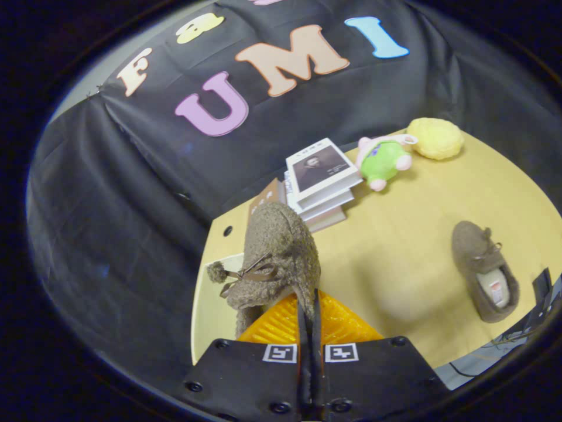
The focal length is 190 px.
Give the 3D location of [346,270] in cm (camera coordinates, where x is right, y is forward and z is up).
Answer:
(13.7, 37.6, -14.7)

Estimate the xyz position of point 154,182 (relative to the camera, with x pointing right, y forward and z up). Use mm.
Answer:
(-691, 867, 179)

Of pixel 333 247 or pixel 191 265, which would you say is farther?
pixel 191 265

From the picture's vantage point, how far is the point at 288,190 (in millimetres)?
580

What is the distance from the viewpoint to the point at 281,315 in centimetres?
10.2

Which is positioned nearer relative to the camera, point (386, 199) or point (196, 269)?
point (386, 199)

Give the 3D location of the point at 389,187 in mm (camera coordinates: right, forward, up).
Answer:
(288, 454, 77)

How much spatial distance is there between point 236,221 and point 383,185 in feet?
1.87

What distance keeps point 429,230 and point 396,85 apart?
27.07 inches

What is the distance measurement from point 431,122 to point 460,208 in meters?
0.32

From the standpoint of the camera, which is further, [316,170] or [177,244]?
[177,244]

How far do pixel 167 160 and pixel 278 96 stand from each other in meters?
0.67

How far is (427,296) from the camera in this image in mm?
237

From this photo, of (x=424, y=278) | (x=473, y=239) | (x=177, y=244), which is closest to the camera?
(x=473, y=239)

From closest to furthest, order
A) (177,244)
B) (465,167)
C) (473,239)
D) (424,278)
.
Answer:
(473,239)
(424,278)
(465,167)
(177,244)

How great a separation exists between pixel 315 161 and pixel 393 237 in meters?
0.33

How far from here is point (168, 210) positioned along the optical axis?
902mm

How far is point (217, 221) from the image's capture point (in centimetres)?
88.9

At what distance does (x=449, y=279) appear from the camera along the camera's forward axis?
0.23 metres

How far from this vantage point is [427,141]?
0.38 metres

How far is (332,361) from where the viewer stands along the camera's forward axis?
0.05 meters

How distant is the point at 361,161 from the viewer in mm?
468

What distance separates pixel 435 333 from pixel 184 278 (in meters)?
0.99
